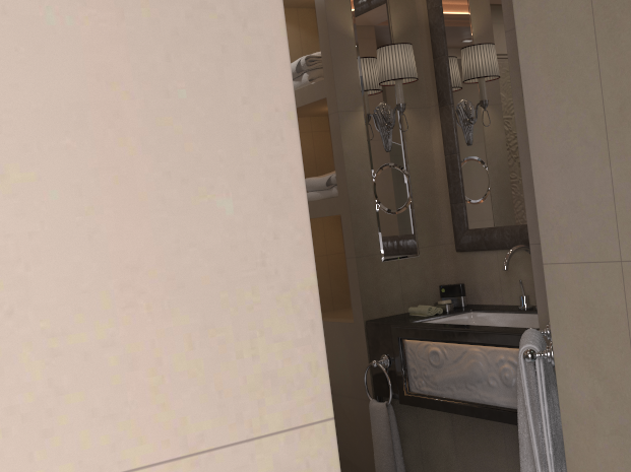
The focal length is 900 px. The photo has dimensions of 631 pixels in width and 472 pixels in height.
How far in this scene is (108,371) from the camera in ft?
1.83

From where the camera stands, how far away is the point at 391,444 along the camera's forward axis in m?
3.73

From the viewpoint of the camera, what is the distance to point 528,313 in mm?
3571

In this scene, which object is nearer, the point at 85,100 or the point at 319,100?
the point at 85,100

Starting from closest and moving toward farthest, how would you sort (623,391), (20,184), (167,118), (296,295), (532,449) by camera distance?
(20,184)
(167,118)
(296,295)
(623,391)
(532,449)

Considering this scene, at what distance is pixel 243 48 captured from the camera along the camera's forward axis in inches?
24.2

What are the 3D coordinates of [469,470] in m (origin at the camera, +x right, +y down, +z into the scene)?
(0.70, 1.07, 4.08)

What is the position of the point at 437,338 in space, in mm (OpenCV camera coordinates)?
(466, 392, 3426)

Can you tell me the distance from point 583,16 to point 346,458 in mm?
2928

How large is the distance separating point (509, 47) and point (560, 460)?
119 centimetres

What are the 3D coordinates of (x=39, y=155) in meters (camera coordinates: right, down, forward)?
(-0.16, -0.05, 0.54)

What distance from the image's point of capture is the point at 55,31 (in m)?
0.55

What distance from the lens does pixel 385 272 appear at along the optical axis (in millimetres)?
4015

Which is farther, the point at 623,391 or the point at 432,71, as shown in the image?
the point at 432,71

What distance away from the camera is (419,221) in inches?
162

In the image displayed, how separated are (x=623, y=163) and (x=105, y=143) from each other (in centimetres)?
128

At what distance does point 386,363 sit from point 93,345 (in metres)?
3.31

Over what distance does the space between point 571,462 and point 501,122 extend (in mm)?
2150

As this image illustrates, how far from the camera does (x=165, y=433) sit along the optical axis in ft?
1.88

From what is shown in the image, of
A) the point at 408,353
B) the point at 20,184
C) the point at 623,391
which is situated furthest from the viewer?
the point at 408,353

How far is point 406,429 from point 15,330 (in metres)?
3.64

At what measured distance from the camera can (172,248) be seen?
582 mm
